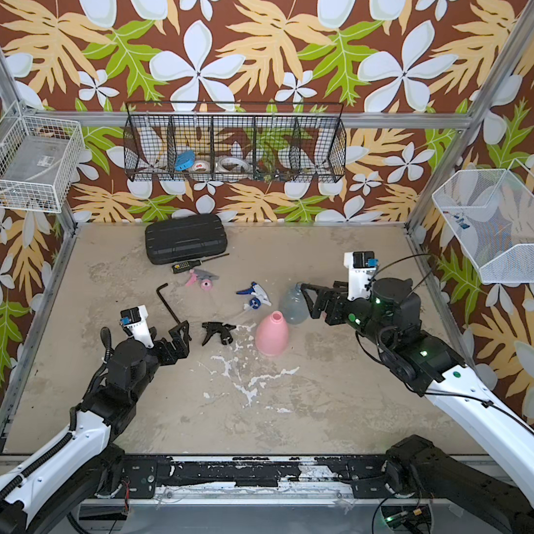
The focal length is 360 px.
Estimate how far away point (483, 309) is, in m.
0.92
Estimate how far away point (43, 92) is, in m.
0.91
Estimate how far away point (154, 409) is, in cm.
86.9
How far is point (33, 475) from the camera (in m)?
0.47
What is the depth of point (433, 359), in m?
0.53
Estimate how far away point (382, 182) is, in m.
1.14
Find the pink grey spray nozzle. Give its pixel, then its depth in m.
(206, 278), 1.069 m
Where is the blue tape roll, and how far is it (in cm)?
(183, 159), 98.9 cm
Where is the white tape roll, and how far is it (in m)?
(234, 163), 1.005 m
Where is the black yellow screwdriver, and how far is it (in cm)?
(185, 266), 109.7 cm
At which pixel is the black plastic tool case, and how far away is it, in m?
(190, 237), 1.114 m
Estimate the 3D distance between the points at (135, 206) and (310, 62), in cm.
68.8
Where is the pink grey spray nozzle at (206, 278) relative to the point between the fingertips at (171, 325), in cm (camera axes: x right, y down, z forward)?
7.1, -9.9, 22.5
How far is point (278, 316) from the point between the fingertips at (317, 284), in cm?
14.1
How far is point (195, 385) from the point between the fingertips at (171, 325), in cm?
18.1
